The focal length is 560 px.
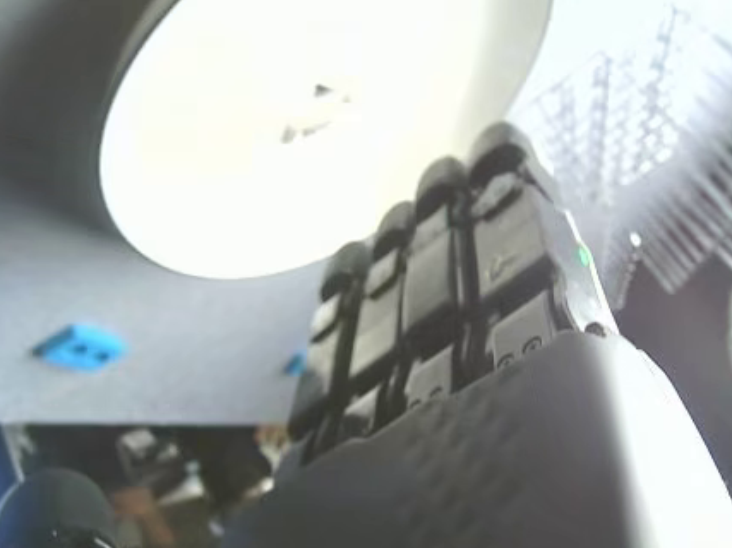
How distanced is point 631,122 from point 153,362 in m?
0.39

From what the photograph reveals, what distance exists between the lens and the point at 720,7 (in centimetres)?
36.8

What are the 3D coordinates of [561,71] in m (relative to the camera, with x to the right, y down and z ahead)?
(0.108, -0.111, 0.335)

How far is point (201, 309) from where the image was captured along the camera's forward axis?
348 millimetres

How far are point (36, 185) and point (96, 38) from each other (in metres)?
0.06

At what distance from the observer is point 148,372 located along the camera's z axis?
38.3 cm

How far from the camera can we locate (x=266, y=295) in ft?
1.24

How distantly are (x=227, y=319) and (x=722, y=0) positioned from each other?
361 millimetres

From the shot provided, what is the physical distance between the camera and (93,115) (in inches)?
7.82

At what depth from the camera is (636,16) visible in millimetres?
330

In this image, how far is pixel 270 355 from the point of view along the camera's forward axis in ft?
1.55

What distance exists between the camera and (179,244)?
0.23 meters

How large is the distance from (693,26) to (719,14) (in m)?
0.02

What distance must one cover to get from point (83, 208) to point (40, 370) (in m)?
0.13

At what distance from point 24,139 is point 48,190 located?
0.03 m

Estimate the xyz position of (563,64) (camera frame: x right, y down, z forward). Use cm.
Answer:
(10.7, -11.3, 33.0)

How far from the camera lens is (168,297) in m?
0.32

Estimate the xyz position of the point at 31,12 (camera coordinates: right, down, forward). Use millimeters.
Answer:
(-92, -72, 162)
